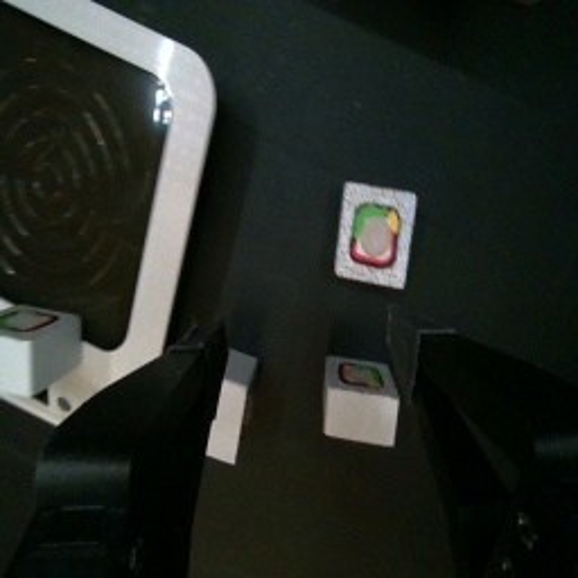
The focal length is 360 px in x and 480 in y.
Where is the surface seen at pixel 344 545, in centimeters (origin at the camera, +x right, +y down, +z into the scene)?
(3.5, 12.5, 22.8)

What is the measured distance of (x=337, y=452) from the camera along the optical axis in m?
0.22

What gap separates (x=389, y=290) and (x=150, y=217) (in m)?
0.14

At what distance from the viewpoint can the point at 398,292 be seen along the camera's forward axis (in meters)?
0.20

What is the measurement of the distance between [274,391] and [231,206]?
8.8 centimetres

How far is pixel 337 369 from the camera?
198 mm

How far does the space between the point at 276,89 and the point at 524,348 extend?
181mm

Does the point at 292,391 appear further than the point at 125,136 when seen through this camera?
Yes

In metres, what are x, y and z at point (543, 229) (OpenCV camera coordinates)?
(0.140, -0.024, 0.195)

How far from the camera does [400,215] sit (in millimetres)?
178

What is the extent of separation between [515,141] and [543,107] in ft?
0.06

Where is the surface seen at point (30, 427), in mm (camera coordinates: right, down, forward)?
(-173, 70, 233)

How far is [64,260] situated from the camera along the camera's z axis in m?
0.19

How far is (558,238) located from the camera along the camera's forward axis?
195mm

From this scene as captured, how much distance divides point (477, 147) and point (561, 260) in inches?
2.66

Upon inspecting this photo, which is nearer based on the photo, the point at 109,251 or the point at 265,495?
the point at 109,251

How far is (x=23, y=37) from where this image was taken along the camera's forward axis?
0.18 m

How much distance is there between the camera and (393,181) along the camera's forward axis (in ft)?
0.65

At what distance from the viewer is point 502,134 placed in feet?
0.62

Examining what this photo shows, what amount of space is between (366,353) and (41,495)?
0.18 metres
